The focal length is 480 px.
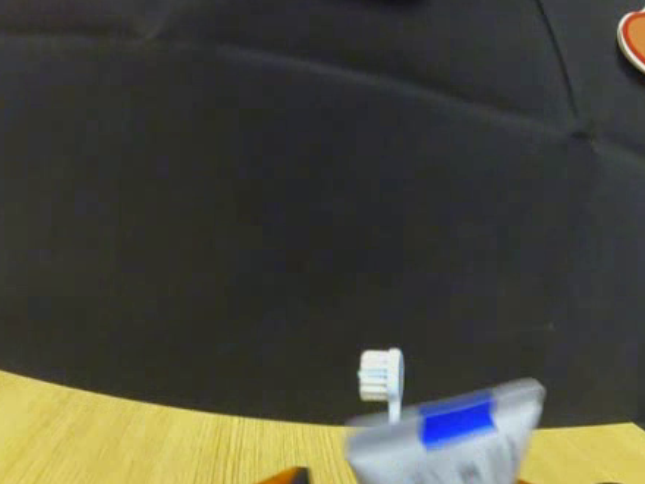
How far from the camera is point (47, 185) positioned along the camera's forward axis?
0.32m

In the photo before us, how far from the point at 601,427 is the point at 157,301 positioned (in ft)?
1.64

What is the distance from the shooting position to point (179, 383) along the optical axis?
38.4 cm

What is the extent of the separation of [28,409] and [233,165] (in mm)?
297

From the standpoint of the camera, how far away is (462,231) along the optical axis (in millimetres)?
354

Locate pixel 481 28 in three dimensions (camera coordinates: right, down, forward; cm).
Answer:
(11.2, -18.5, 30.5)

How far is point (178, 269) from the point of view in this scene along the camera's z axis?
0.35 m

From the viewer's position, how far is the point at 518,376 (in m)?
0.41

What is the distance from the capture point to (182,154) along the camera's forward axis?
32.1 centimetres

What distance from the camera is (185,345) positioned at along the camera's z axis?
0.37 metres

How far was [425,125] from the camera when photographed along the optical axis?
0.33 m

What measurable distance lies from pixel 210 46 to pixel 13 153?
0.18 m

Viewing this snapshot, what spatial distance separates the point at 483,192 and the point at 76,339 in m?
0.37

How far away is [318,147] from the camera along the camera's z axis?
0.33 m

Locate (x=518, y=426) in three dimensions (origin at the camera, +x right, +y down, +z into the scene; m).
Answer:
(0.038, 0.042, 0.082)

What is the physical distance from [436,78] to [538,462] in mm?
397

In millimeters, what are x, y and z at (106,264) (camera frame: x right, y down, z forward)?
(-172, 18, 343)

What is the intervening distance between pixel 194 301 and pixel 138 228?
7.8cm
